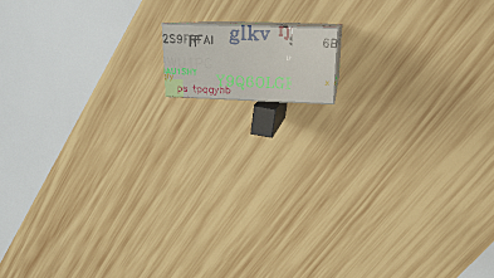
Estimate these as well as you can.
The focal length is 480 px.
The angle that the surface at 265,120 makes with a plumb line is 90°.
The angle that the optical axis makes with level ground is 72°.
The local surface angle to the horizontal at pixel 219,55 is 0°.
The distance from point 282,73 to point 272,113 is 5.3 centimeters.
